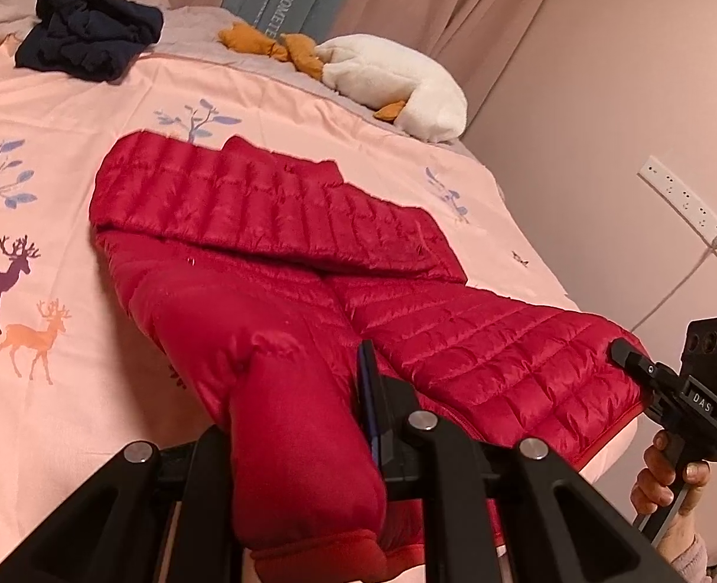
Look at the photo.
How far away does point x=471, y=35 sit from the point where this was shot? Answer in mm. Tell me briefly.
About 1285 mm.
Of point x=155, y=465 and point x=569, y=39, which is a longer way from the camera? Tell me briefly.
Looks like point x=569, y=39.
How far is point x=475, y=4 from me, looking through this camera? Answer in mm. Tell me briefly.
Depth: 1165 mm.
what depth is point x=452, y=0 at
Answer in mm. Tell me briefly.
1141 mm or so.
